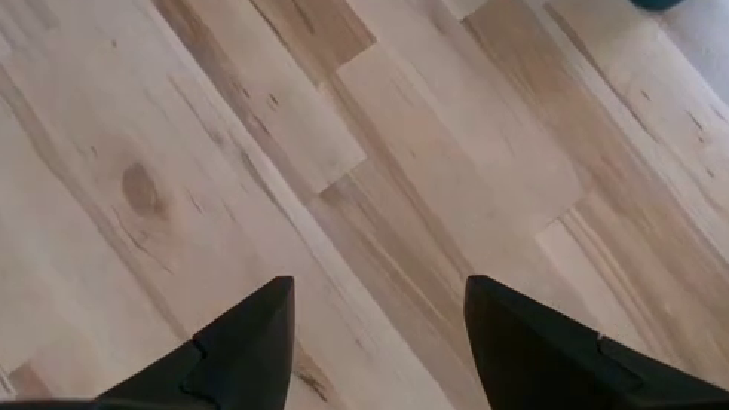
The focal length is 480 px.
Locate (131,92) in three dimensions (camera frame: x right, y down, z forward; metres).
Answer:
(-0.129, -0.062, 0.260)

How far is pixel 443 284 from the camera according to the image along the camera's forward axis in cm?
25.6

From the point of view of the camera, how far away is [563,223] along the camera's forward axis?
0.26 m

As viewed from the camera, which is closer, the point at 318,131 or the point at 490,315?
the point at 490,315

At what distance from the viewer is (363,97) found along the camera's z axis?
0.27 m

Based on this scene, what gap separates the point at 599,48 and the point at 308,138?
172 millimetres

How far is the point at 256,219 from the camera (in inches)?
10.04

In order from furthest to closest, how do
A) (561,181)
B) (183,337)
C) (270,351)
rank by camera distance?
(561,181) > (183,337) > (270,351)

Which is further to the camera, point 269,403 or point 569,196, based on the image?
point 569,196

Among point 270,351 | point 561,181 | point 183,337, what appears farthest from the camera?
point 561,181

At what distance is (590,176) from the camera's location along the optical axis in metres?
0.27

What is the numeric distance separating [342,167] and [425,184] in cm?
4.6

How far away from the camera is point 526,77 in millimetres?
272

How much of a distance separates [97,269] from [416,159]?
7.10 inches

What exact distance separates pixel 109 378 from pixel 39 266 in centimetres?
7.0

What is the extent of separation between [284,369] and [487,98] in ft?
0.71

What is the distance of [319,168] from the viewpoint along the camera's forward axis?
0.26 metres

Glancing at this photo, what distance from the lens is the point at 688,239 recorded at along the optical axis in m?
0.27

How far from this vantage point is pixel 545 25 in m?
0.28

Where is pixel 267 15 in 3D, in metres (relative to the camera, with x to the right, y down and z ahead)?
(-0.055, -0.107, 0.269)

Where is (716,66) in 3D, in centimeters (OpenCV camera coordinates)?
(19.8, -7.8, 27.9)

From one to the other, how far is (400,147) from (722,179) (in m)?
0.18

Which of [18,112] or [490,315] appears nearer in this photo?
[490,315]
